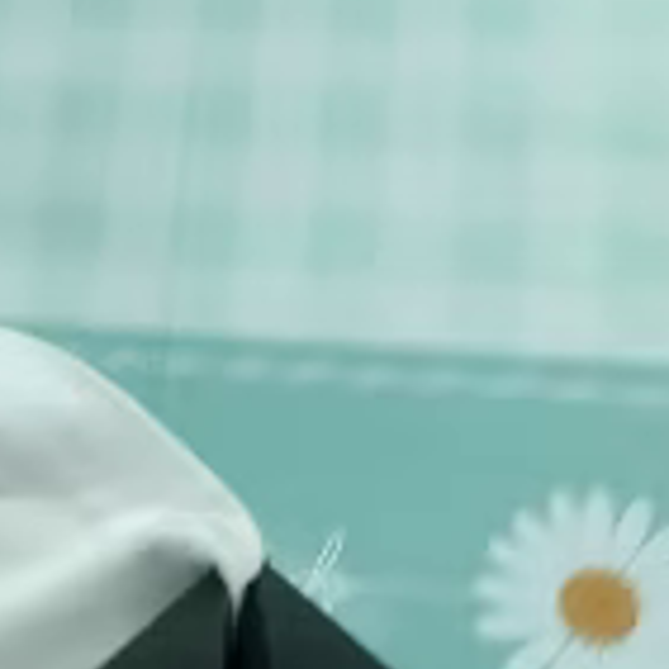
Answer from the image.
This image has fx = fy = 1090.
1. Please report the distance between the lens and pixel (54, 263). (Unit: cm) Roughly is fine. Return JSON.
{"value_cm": 61}
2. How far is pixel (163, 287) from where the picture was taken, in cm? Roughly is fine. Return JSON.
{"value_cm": 60}
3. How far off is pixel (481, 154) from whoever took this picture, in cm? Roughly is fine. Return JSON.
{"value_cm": 62}
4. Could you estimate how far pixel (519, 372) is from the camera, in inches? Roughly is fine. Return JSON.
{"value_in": 23}
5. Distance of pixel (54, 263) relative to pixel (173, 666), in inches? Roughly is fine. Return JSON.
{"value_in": 19}
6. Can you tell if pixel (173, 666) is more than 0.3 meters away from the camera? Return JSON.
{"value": false}
